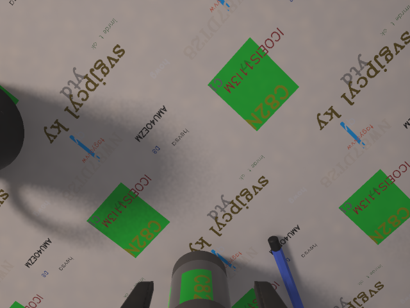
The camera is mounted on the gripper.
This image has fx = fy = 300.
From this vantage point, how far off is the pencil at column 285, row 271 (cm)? 27.7
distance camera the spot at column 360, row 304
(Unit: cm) 29.9
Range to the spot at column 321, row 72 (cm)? 24.4
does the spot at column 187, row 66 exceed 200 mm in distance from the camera Yes
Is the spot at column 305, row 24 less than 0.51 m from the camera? Yes
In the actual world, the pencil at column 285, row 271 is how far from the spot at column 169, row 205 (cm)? 12.4
